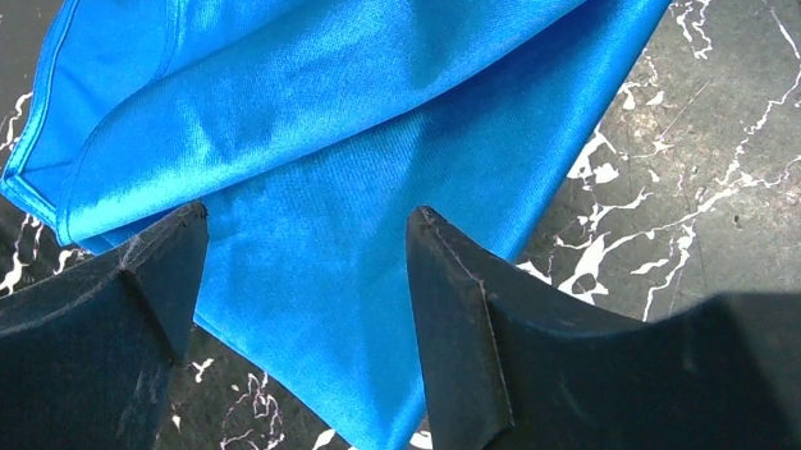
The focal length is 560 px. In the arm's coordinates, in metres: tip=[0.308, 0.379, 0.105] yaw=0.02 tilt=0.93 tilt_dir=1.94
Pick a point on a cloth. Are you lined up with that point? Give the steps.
Cloth: pixel (328, 78)
Going straight down, the gripper lands at: (391, 191)
Gap right in the picture: about -0.017 m
Gap up in the picture: about 0.043 m
Picture right, in the arm's axes = (cos(yaw), sin(yaw)) = (cos(0.02), sin(0.02)) = (1.000, 0.020)
Picture up, in the arm's axes = (-sin(yaw), cos(yaw)) = (-0.020, 1.000)
Move = gap right * picture right + gap up * picture up = -0.017 * (1.000, 0.020) + 0.043 * (-0.020, 1.000) = (-0.018, 0.043) m
New position = tip + move = (0.308, 0.379) + (-0.018, 0.043) = (0.290, 0.422) m
Length of the move = sqrt((-0.018)^2 + 0.043^2) = 0.047 m
Lined up (within 0.02 m)? 0.047 >= 0.02, so no
